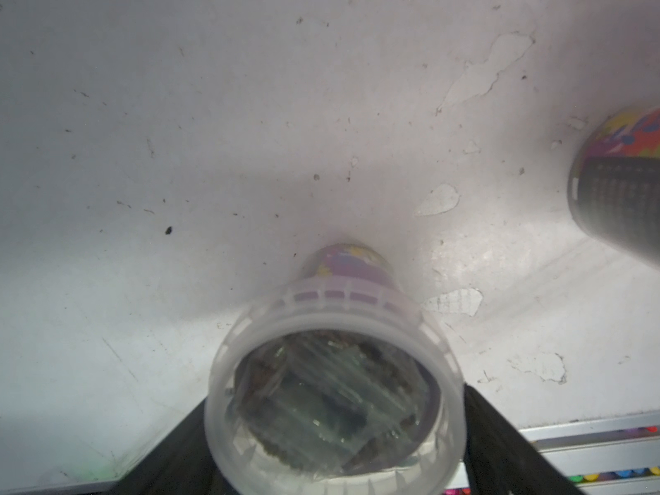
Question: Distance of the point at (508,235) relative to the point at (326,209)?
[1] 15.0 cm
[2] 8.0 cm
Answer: [2] 8.0 cm

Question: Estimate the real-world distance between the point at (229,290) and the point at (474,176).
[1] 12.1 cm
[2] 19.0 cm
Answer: [1] 12.1 cm

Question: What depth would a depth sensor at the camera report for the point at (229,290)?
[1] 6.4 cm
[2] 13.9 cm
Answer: [2] 13.9 cm

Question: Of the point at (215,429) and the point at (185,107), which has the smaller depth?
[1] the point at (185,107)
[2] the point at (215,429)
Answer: [2] the point at (215,429)

